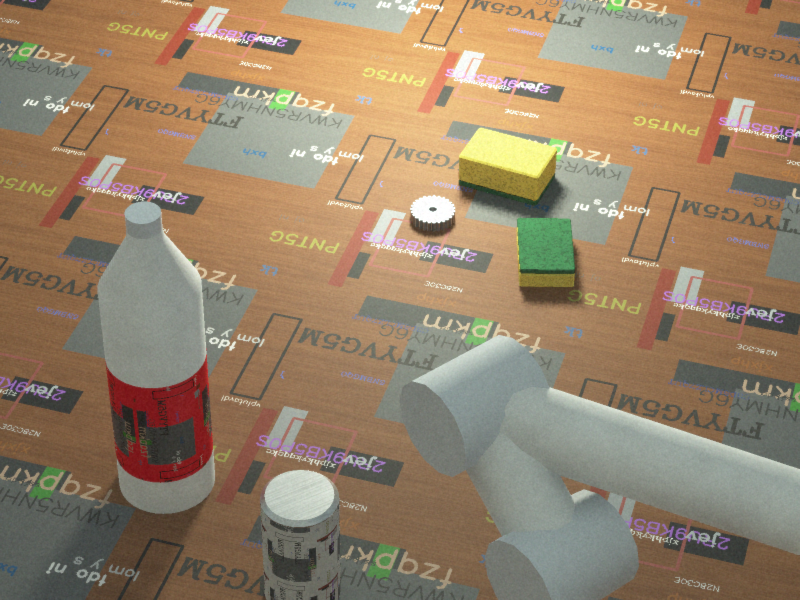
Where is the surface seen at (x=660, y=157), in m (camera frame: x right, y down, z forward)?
(0.290, -0.159, 2.262)

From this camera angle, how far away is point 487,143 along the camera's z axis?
2.21 metres

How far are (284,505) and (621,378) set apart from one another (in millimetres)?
445

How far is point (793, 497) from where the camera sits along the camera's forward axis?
1.55m

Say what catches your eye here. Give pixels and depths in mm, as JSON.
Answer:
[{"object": "bottle", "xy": [157, 368], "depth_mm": 1726}]

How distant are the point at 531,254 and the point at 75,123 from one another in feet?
1.86

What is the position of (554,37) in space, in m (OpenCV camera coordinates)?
(0.186, -0.316, 2.446)

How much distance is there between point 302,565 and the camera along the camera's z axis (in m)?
1.70

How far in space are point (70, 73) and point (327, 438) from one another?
2.250 ft

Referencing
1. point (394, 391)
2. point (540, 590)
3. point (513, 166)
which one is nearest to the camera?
point (540, 590)

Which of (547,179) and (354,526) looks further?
(547,179)

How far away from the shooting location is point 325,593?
1732 mm

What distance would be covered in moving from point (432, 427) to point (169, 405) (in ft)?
0.91

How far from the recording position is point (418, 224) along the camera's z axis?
216.1 centimetres

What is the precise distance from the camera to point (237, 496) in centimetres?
185.7

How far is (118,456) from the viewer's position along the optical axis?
5.990ft

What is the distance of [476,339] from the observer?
2026 millimetres
